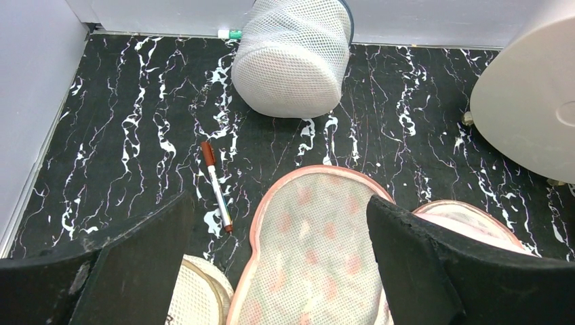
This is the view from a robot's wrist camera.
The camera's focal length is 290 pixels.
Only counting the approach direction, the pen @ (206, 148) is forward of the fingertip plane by 0.216 metres.
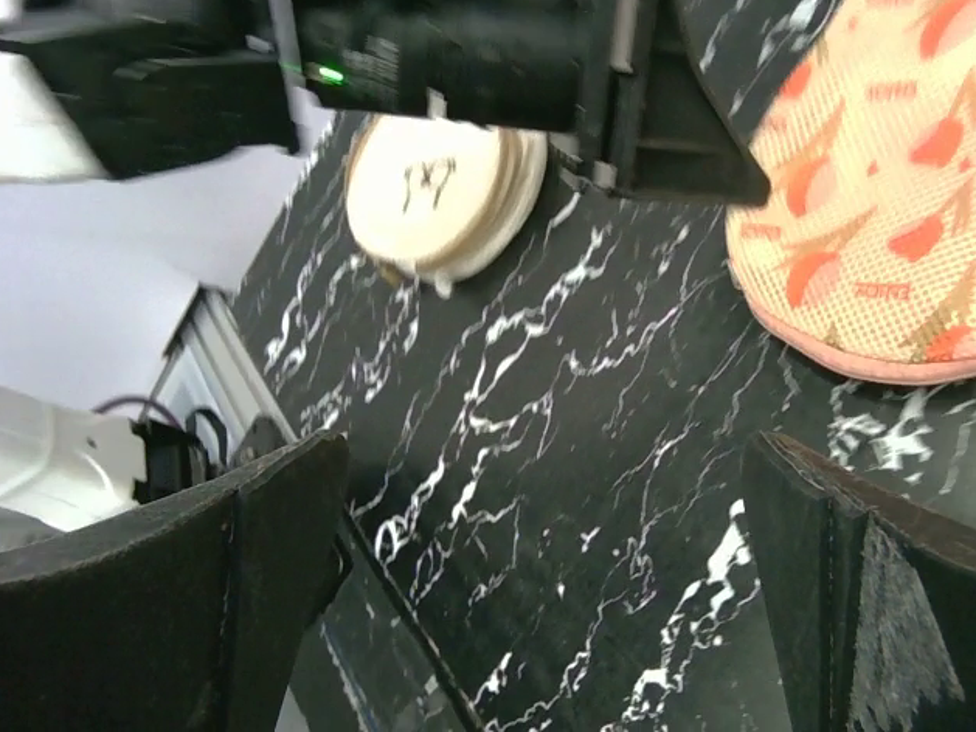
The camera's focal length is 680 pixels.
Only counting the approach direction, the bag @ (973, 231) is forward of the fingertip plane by 0.121 metres.
